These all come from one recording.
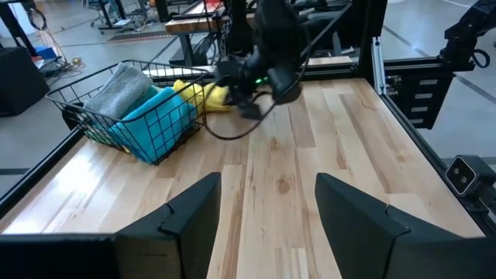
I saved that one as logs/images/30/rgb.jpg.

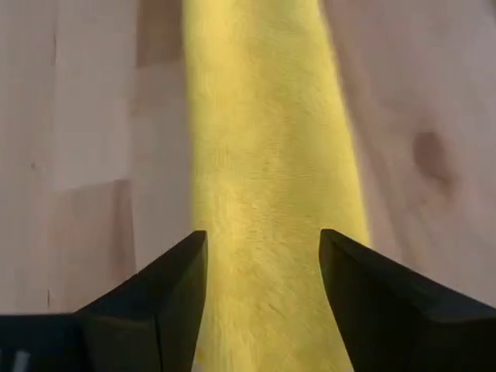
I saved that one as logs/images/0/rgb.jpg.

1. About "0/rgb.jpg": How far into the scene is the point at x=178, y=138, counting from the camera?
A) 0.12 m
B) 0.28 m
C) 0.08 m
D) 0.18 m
D) 0.18 m
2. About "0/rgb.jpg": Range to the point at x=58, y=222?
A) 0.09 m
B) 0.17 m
B) 0.17 m
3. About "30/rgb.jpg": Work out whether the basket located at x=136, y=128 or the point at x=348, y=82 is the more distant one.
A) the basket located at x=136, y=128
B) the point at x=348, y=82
B) the point at x=348, y=82
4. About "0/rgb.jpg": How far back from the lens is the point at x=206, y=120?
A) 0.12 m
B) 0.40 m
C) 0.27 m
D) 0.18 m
D) 0.18 m
